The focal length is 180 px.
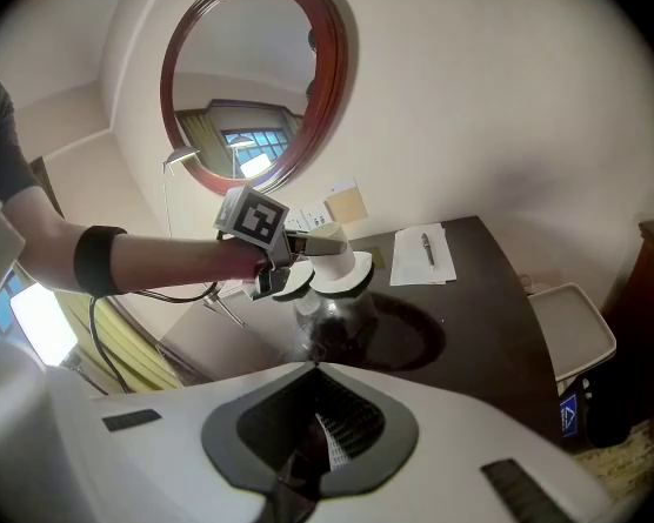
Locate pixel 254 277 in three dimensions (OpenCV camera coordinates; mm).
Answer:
(-110, 25, 256)

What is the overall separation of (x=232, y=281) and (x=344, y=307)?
21.23 inches

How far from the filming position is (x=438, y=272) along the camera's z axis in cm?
28.7

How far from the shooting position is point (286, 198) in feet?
1.849

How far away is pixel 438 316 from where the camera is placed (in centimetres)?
22.3

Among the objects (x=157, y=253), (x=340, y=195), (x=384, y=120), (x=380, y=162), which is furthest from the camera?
(x=340, y=195)

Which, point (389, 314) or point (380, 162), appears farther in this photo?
point (380, 162)

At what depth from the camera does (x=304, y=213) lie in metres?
0.570

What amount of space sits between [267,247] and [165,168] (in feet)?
1.960

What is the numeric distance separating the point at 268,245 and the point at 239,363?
260mm

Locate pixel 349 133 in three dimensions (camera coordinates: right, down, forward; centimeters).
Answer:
(5.9, -31.8, 38.8)

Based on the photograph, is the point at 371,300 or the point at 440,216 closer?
the point at 371,300

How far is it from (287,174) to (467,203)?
0.493 meters

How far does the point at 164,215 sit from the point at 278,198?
3.380ft

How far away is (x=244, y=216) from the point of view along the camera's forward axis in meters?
0.199

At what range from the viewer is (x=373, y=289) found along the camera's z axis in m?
0.328

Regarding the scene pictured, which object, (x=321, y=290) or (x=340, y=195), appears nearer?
(x=321, y=290)

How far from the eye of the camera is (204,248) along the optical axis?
7.65 inches

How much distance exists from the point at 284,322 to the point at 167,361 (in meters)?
0.473

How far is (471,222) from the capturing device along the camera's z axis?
1.176 feet

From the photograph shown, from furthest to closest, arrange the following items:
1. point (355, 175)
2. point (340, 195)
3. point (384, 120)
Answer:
point (340, 195)
point (355, 175)
point (384, 120)

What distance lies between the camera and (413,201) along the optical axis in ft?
1.407

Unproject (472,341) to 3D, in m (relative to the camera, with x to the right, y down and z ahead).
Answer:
(0.180, 0.095, 0.172)
